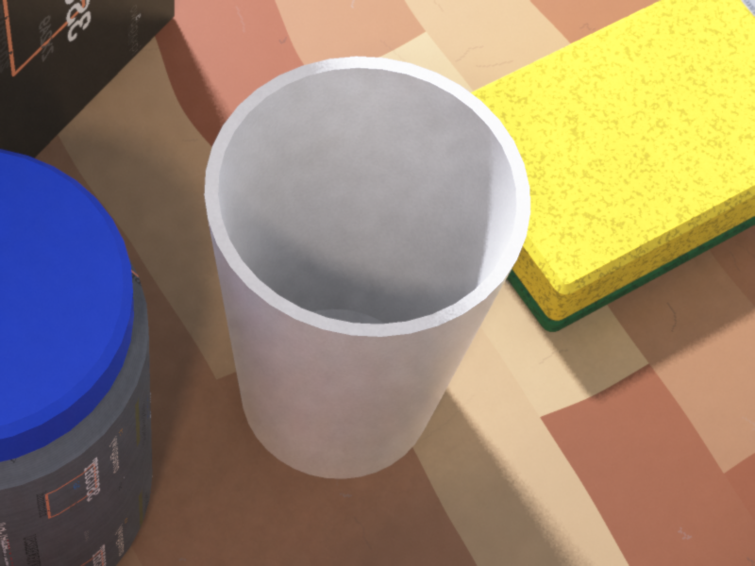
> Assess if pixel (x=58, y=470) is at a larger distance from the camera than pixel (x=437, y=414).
no
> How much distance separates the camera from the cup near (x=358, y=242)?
0.526 m
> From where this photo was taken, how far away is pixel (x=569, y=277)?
0.538 m
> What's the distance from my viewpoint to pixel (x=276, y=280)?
0.528 m
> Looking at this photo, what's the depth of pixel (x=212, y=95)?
0.585 m
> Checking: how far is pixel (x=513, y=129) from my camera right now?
0.559 m
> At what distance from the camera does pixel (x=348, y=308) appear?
0.551 m
